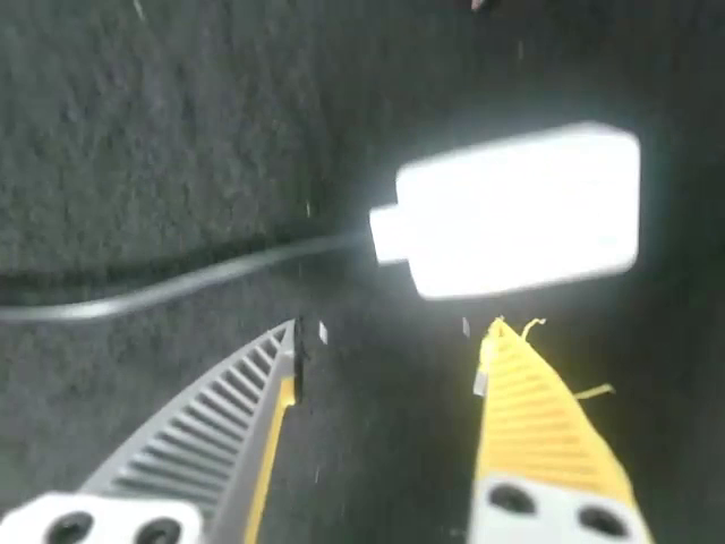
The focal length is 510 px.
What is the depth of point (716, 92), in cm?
12.8
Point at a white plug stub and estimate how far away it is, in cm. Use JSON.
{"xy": [390, 232], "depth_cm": 13.0}
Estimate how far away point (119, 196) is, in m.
0.134
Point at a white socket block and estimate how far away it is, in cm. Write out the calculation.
Position in the image: (522, 209)
Opposite edges: (373, 238), (640, 191)
Size in the image = sqrt((640 - 373)**2 + (238 - 191)**2) = 271 px
Actual size ~ 6.2 cm
Distance = focal length * actual size / size in the image = 510 * 6.2 / 271 = 11.7 cm
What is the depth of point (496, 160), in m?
0.116
